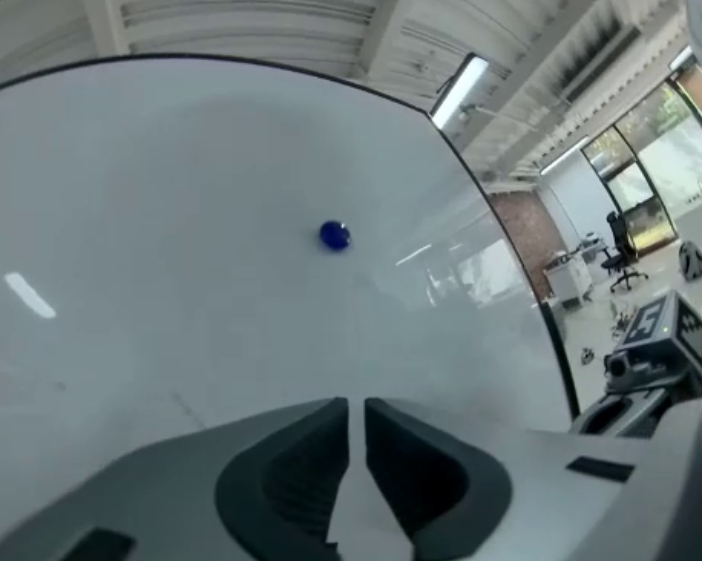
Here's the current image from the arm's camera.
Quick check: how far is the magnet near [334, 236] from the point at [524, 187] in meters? 6.86 meters
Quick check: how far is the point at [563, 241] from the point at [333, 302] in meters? 7.49 meters
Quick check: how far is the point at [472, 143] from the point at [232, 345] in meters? 4.00 meters
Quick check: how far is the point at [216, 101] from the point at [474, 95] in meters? 3.35 meters
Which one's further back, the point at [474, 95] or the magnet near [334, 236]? the point at [474, 95]
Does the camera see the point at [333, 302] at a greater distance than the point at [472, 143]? no
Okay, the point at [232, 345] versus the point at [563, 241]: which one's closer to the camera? the point at [232, 345]
